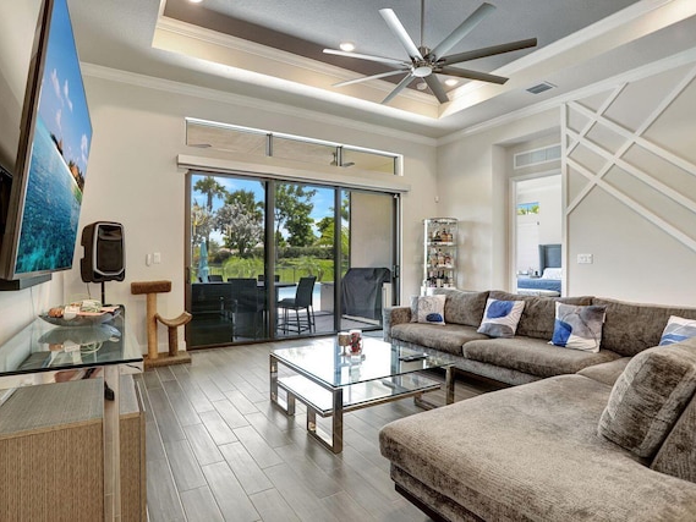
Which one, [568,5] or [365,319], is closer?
[568,5]

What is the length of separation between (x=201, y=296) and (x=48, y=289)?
1999 millimetres

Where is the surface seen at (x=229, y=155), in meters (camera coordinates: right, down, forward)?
(-1.49, -1.32, 4.90)

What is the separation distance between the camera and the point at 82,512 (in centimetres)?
140

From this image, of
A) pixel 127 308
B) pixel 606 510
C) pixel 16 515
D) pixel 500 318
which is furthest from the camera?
pixel 127 308

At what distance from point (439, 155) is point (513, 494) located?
20.8ft

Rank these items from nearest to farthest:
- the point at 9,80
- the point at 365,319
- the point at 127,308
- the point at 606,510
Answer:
the point at 606,510 < the point at 9,80 < the point at 127,308 < the point at 365,319

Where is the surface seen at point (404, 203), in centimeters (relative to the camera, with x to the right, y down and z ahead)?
(94, -96, 654)

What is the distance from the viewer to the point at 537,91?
16.0 ft

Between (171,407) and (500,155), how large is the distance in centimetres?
556

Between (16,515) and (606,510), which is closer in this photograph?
(606,510)

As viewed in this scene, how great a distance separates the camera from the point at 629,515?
1068mm

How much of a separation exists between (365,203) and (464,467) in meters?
5.12

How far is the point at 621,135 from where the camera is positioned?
14.6 ft

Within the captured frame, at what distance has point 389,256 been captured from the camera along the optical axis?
6545mm

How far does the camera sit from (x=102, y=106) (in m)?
4.24

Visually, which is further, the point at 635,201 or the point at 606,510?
the point at 635,201

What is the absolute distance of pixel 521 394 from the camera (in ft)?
6.61

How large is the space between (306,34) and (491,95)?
2.49 metres

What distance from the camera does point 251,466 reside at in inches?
85.6

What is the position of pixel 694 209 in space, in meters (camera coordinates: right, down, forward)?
(3.41, -0.51, 3.88)

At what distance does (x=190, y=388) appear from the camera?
3.44 m

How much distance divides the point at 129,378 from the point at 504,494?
1837 mm
